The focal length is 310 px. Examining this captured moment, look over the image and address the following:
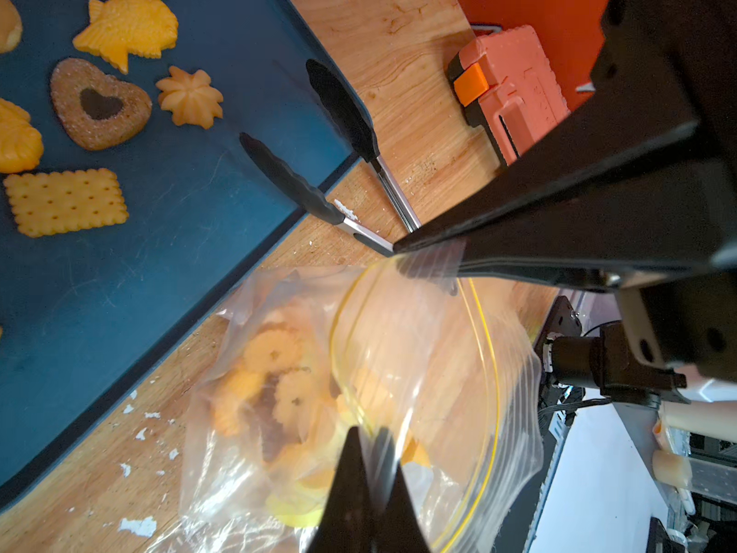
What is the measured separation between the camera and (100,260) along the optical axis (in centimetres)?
19.3

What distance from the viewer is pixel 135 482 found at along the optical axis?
0.631 ft

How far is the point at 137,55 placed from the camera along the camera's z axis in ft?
0.71

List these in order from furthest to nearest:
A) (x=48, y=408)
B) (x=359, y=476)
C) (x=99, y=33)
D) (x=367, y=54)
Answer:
(x=367, y=54)
(x=99, y=33)
(x=48, y=408)
(x=359, y=476)

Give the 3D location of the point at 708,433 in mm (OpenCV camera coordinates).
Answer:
(626, 270, 566)

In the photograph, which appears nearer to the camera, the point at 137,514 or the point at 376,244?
the point at 137,514

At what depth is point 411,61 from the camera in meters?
0.38

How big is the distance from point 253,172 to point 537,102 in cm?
40.3

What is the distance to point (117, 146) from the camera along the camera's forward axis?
20.4 centimetres

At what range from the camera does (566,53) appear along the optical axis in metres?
0.48

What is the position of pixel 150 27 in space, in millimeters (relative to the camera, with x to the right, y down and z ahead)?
(-150, -160, 210)

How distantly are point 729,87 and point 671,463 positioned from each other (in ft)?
2.64

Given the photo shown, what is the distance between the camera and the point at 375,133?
0.31 meters

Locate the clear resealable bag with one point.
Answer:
(428, 383)

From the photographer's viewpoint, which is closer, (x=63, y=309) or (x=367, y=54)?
(x=63, y=309)

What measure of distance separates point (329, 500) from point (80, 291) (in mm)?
203

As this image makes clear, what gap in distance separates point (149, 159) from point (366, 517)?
9.56 inches

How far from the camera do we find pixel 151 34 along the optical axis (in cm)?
21.1
